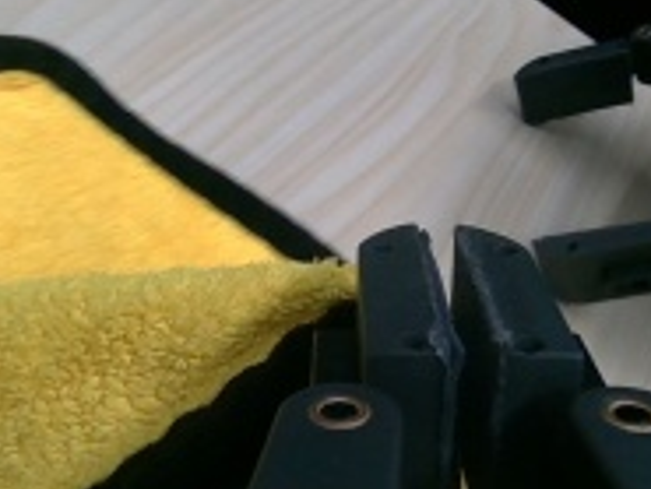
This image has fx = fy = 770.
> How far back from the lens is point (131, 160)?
Measured from the camera, point (131, 160) is 20.0 centimetres away.
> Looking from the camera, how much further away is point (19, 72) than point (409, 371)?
Depth-wise, point (19, 72) exceeds point (409, 371) by 12.7 centimetres.
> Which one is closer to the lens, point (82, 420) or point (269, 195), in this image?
When point (82, 420) and point (269, 195) are compared by distance to the camera, the closer is point (82, 420).
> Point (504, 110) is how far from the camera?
Seen from the camera, point (504, 110) lies at a depth of 28.3 centimetres.
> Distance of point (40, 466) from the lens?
In camera coordinates, point (40, 466) has a depth of 12.8 centimetres.
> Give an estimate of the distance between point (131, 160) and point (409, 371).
Between point (131, 160) and point (409, 371), the distance is 14.2 centimetres.
